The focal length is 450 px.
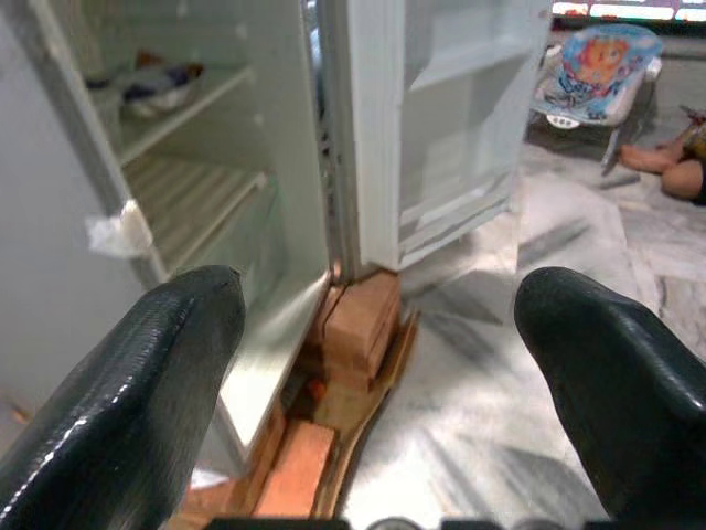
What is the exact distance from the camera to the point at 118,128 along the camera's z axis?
48.2 cm

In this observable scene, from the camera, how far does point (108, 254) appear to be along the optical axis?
1.123 feet

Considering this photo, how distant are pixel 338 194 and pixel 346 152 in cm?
7.9

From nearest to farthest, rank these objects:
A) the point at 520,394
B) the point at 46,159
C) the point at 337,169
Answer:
the point at 46,159, the point at 337,169, the point at 520,394

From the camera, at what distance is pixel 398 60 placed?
617mm

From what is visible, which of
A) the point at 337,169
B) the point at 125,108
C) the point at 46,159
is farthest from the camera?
the point at 337,169

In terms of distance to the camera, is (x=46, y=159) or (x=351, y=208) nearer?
(x=46, y=159)

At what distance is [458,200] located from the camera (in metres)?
0.948

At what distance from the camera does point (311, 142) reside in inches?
27.08

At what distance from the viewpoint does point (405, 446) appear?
34.53 inches

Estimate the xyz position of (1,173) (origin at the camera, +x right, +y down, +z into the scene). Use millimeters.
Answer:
(-251, -64, 316)

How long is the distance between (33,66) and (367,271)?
72.4 centimetres

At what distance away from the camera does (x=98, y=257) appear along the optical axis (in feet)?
1.138

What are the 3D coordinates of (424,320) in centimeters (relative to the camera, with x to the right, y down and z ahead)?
(16.1, 13.7, 110.6)

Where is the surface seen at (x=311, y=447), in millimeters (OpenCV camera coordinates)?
(-84, 330, 813)

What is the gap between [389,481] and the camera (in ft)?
2.721

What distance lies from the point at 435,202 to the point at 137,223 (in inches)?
26.59

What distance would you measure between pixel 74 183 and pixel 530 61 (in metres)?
0.752

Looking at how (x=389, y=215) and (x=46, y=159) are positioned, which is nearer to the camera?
(x=46, y=159)

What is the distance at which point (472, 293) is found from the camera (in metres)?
1.168

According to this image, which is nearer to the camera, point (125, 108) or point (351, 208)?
point (125, 108)

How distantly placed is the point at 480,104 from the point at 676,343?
86.7 cm

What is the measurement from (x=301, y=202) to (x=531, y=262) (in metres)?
0.759
